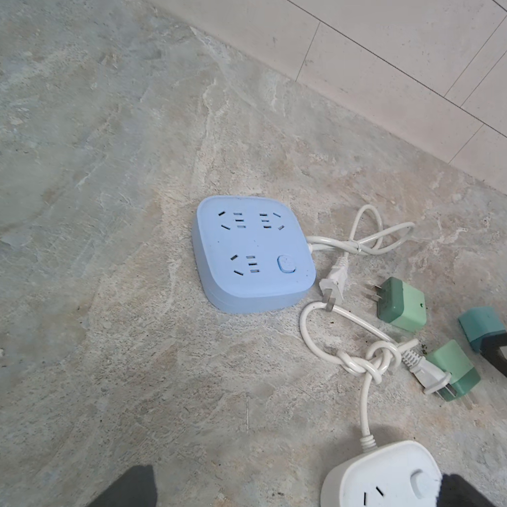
(1) If this photo were rotated a quarter turn anticlockwise, which part would the green plug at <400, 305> end up in, bottom or top?
Solution: Top.
(2) Tap the white square power strip at <380, 489> on its left side, camera view. Does the white square power strip at <380, 489> end up closer or farther, relative to the blue square power strip at <251, 250>?
Solution: Farther.
(3) A hand reaching in from which edge of the photo is more likely to knock the white square power strip at <380, 489>, left or right?
Solution: Right.
(4) Would a coin placed midway between the blue square power strip at <251, 250> and the green plug be on the right of the green plug in the photo?
Solution: No.
